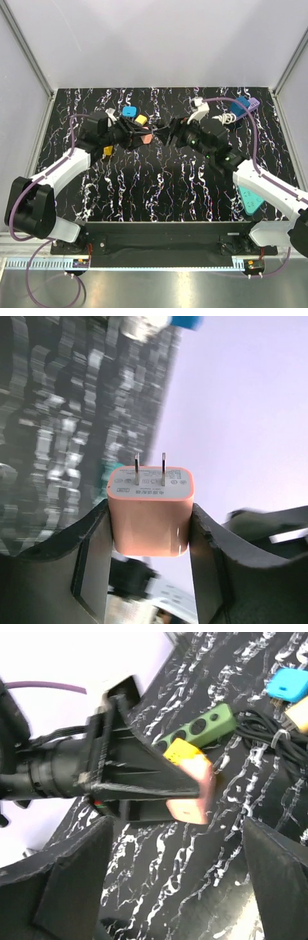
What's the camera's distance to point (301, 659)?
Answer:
That's 0.477 m.
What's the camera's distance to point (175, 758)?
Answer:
That's 0.476 m.
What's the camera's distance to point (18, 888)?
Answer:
That's 0.068 m.
